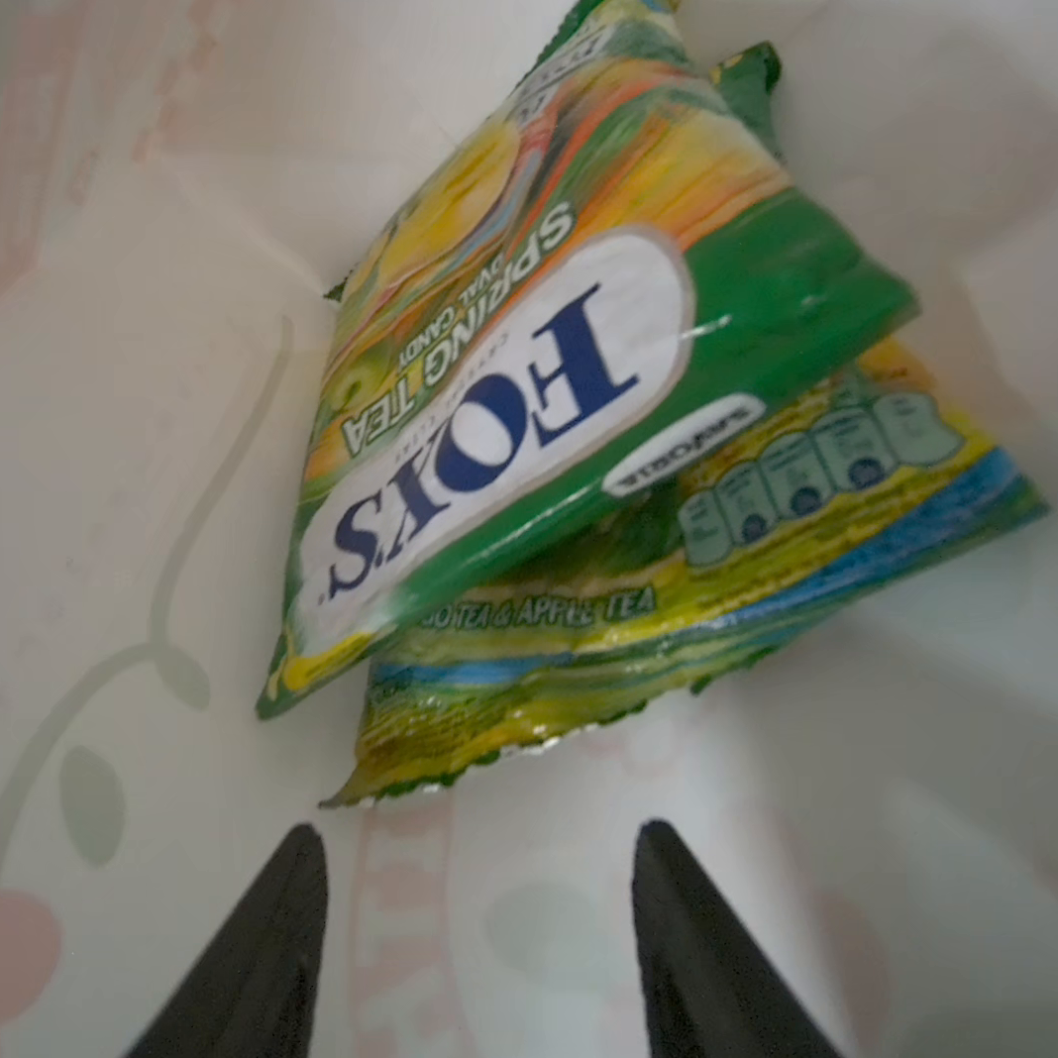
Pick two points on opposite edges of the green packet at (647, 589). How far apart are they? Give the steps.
Actual size ≈ 12.9 cm
Opposite edges: (357, 739), (973, 422)
Apparent size = √((973 - 357)² + (739 - 422)²) = 693 px
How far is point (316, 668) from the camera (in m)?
0.14
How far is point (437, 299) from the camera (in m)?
0.15
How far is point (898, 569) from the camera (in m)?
0.10
